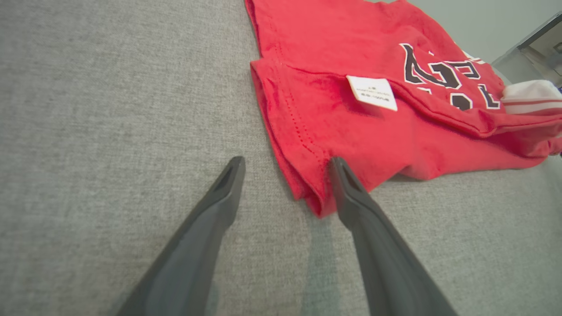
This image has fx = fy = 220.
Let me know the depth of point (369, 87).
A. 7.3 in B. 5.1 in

B

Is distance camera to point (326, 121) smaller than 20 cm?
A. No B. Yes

B

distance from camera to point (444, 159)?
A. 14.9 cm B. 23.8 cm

A

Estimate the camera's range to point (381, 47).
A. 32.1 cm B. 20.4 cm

B

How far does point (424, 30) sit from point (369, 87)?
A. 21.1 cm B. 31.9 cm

A

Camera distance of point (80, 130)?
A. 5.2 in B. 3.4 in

B

